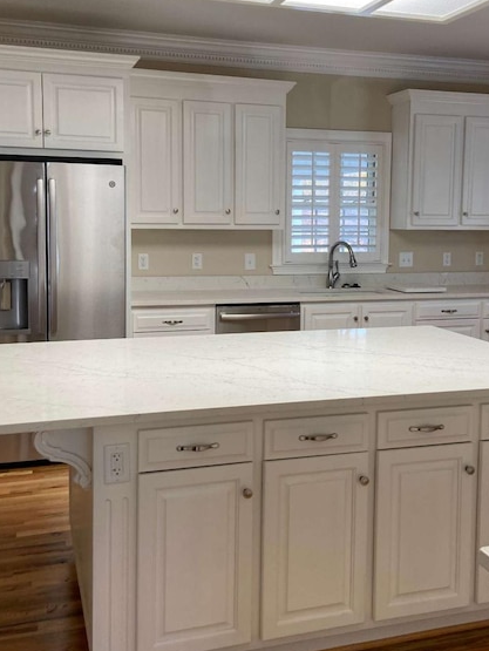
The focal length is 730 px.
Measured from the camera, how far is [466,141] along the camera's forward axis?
530 centimetres

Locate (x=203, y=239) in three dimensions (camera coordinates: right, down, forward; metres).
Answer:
(-0.29, -0.61, 5.17)

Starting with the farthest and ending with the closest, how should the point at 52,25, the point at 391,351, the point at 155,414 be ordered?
the point at 52,25 > the point at 391,351 > the point at 155,414

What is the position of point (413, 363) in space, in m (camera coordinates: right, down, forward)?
(0.64, 0.14, 2.72)

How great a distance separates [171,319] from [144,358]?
181 cm

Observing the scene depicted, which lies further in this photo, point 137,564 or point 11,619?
point 11,619

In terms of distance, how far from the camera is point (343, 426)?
231cm

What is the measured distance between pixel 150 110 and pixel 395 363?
2.71 meters

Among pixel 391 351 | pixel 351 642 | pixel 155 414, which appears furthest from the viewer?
pixel 391 351

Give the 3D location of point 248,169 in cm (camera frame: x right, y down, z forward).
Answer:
(2, -106, 487)

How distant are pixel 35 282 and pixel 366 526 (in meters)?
2.54

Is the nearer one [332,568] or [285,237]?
[332,568]

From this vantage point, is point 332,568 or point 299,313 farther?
point 299,313

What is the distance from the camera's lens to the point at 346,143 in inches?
211

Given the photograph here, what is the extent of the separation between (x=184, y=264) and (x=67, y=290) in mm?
1132

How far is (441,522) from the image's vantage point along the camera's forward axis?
2.45 meters

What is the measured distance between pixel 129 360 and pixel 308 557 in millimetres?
943

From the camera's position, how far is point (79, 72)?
13.7ft

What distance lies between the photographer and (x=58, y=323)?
167 inches

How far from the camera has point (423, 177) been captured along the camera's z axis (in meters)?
5.26

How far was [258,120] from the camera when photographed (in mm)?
4836

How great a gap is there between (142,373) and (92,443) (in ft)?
1.37

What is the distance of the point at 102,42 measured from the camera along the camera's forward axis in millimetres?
4705
